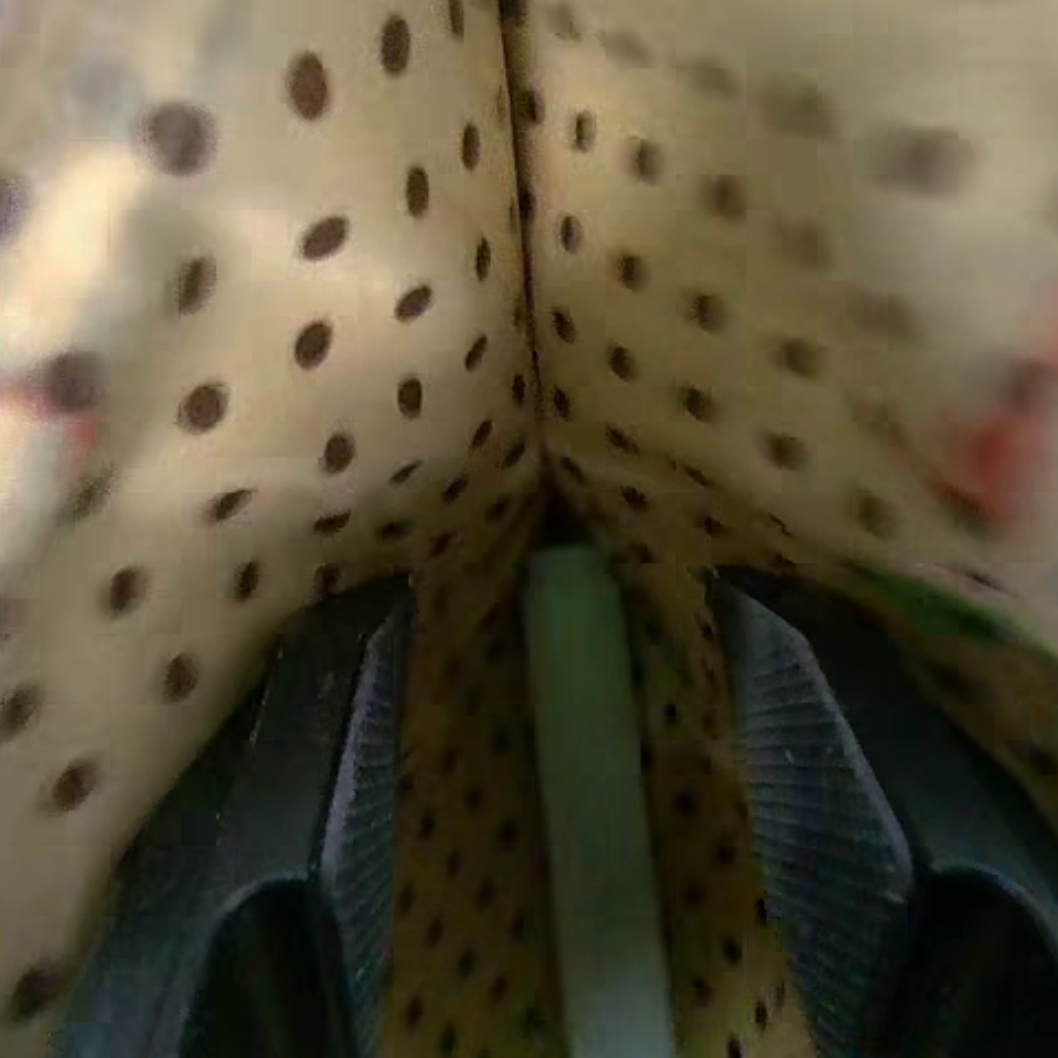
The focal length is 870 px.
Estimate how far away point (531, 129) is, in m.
0.092
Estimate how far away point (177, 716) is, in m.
0.072
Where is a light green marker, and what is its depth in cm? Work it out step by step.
Pixel: (590, 838)
Opposite edges: (545, 809), (644, 798)
Size in the image = sqrt((644 - 545)^2 + (809 - 798)^2) = 100 px
Actual size: about 1.5 cm
Depth = focal length * actual size / size in the image = 870 * 1.5 / 100 = 13.1 cm
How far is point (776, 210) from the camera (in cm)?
7.0
